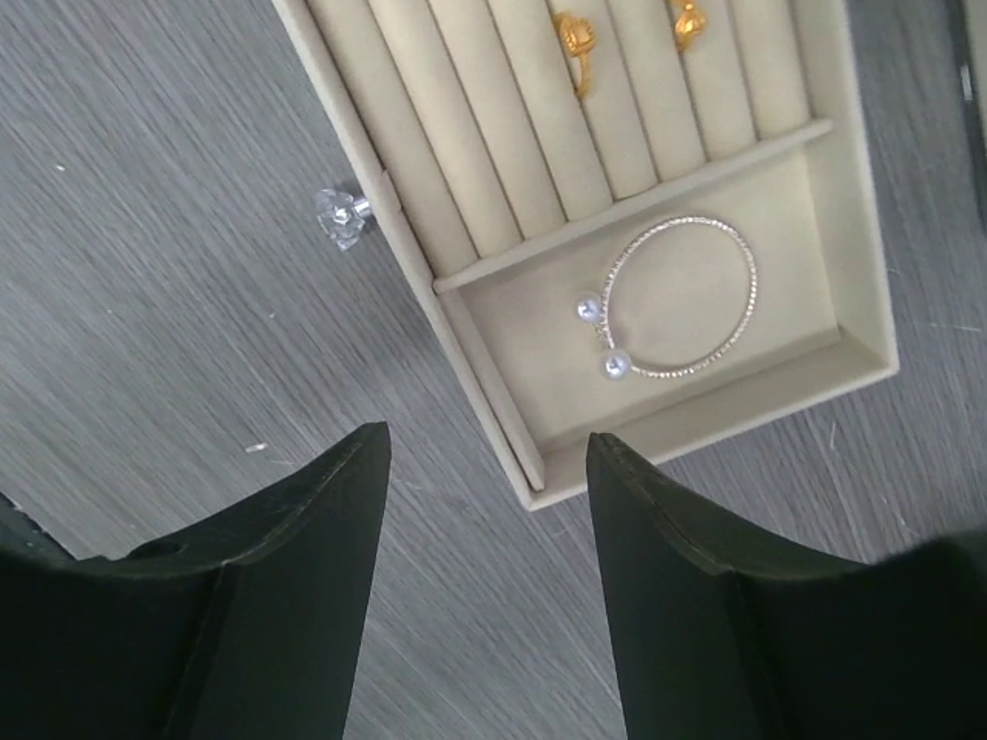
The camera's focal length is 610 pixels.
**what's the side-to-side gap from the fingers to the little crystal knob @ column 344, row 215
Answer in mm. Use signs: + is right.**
-46

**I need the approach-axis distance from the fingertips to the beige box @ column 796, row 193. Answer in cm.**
8.8

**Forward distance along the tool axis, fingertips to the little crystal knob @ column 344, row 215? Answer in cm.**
7.8

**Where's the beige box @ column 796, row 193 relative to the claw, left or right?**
right

